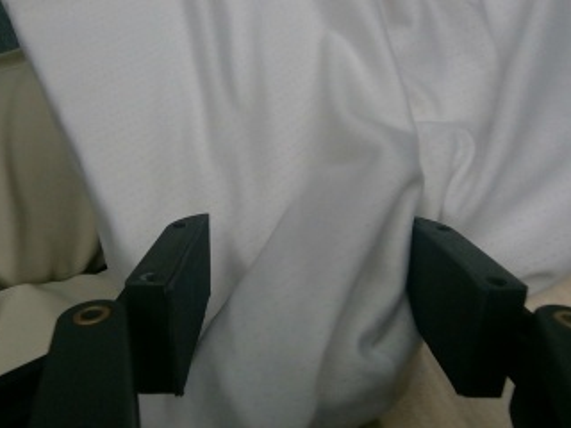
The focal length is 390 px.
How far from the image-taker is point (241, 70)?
14.1 centimetres

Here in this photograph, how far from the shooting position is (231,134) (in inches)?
5.19

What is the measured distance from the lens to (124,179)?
0.392 feet

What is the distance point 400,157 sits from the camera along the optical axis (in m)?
0.108

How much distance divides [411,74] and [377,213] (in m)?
0.087

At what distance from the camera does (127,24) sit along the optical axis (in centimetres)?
14.4

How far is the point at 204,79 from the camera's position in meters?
0.141

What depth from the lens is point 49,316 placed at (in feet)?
0.806

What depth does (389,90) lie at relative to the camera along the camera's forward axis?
0.130 meters

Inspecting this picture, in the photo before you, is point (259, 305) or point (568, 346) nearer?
point (568, 346)

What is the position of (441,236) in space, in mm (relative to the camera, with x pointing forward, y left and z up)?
(92, -36, -5)

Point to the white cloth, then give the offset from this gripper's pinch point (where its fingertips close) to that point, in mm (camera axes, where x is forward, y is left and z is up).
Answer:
(309, 259), offset (-16, -3, -5)

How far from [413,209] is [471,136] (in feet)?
0.173

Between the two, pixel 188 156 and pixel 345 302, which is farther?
pixel 188 156

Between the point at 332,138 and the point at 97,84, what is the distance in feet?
0.275

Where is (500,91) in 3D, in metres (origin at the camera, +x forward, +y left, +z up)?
(0.152, -0.082, 0.047)

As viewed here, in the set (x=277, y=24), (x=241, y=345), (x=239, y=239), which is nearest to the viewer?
(x=241, y=345)

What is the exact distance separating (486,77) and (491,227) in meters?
0.066
